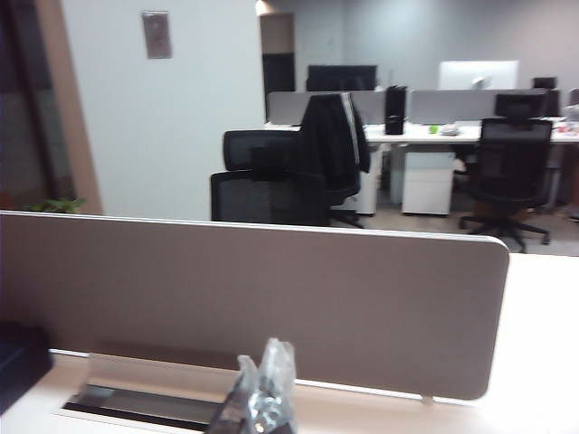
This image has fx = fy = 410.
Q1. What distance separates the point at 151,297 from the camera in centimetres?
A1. 81.6

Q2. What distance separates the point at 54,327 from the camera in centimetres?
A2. 89.8

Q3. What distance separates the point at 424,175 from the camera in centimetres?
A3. 385.9

